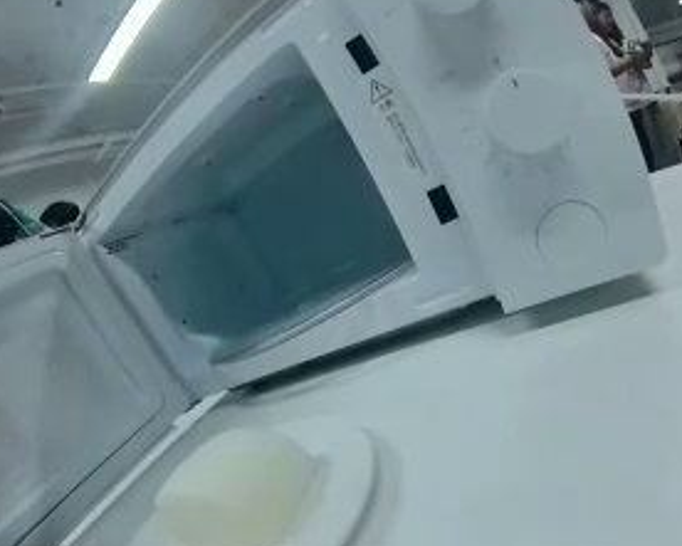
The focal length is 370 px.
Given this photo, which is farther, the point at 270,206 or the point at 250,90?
the point at 270,206

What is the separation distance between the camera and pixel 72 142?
3030 mm

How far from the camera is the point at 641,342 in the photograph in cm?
15.4

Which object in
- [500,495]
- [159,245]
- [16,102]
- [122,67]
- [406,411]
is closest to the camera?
[500,495]

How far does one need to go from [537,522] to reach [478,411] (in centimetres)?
7.4

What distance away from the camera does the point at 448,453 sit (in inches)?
6.07

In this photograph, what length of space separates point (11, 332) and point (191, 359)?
0.188 m

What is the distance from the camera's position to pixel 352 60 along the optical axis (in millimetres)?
228

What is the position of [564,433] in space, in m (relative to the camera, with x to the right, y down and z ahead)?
(0.093, 0.060, 0.131)

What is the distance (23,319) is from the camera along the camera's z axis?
270mm

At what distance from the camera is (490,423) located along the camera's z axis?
0.159m

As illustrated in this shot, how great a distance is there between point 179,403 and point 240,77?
31.1 cm

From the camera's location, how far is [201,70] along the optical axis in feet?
0.854

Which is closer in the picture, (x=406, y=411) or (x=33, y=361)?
(x=406, y=411)

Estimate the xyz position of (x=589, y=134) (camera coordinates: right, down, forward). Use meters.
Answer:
(0.115, -0.070, 0.165)

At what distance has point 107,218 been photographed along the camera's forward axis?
34.0 centimetres

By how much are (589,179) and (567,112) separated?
0.107 feet

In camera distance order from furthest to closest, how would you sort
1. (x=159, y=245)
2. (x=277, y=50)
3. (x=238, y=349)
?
(x=159, y=245) > (x=238, y=349) > (x=277, y=50)

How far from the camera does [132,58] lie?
121.76 inches

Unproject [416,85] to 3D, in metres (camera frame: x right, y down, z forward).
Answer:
(0.038, -0.097, 0.193)

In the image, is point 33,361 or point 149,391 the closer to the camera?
point 33,361

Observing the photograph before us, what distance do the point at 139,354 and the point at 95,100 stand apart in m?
3.843

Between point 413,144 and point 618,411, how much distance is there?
0.586 feet
